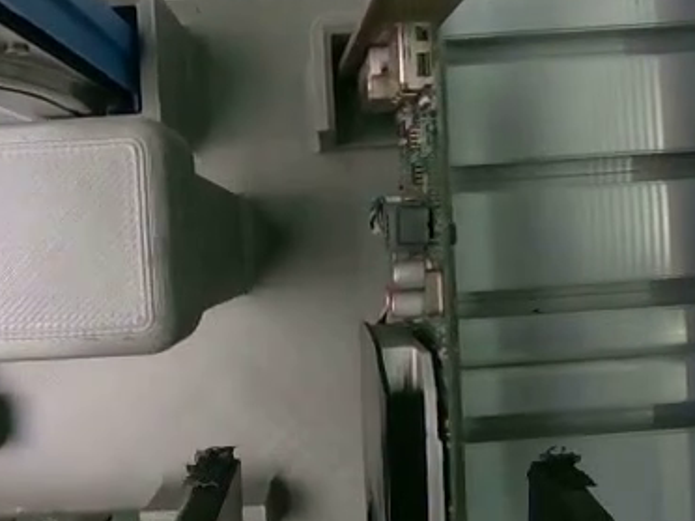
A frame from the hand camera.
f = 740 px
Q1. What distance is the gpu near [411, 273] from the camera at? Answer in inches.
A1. 6.1 inches

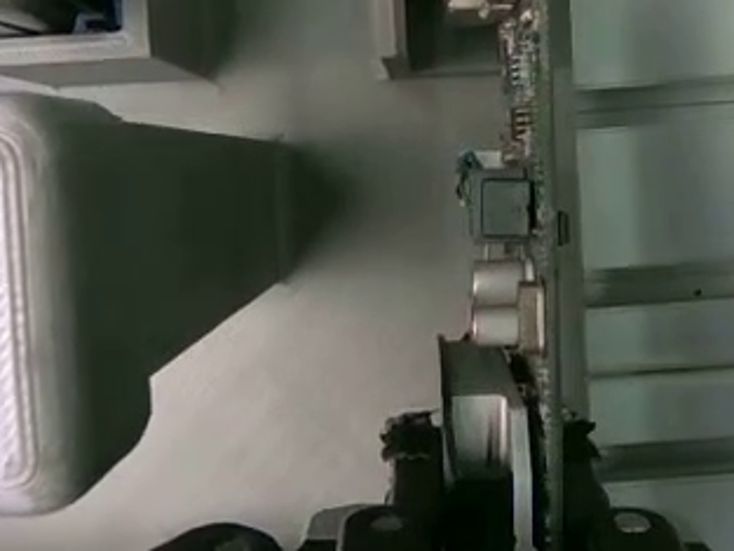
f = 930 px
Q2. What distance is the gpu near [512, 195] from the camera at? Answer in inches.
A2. 5.3 inches

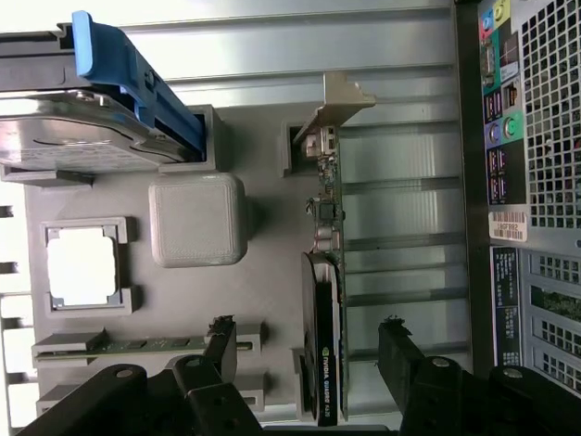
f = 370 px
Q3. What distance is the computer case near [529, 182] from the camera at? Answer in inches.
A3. 7.9 inches

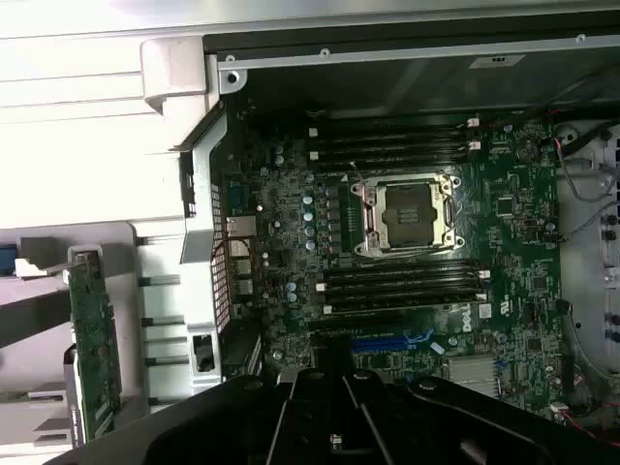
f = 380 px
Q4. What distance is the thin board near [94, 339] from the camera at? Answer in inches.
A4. 12.3 inches

